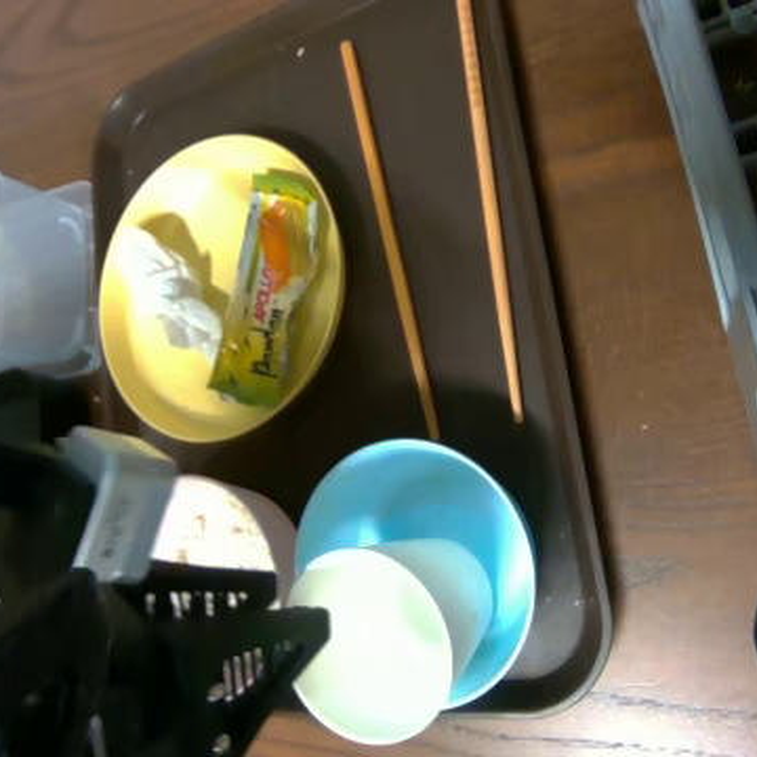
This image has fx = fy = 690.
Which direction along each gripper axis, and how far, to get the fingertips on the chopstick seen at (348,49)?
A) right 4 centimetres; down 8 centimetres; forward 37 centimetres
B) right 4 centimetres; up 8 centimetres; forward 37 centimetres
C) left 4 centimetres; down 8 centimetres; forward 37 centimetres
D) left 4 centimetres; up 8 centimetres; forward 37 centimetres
D

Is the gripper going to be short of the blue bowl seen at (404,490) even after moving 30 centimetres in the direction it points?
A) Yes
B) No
B

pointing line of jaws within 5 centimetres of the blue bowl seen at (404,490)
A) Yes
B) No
B

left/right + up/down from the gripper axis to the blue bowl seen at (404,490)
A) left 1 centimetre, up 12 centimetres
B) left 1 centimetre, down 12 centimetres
B

